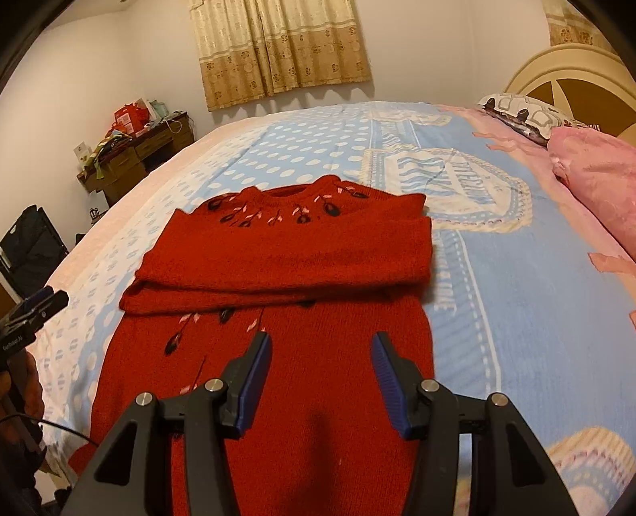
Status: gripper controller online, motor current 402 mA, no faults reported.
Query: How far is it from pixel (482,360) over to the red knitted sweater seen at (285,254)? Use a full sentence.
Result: The 3D distance between pixel (482,360) and the red knitted sweater seen at (285,254) comes to 214 millimeters.
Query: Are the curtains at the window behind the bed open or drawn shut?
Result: The curtains are drawn shut.
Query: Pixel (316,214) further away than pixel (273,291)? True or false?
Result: True
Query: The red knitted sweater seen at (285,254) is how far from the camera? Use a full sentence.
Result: The distance from the camera to the red knitted sweater seen at (285,254) is 266 millimeters.
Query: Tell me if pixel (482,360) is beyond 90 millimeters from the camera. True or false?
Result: True
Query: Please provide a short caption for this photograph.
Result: Robotic grippers facing a bed with clothing
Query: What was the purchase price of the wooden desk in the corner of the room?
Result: The purchase price of the desk cannot be determined from the photo.
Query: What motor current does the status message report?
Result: The status message reports a motor current of 402 mA.
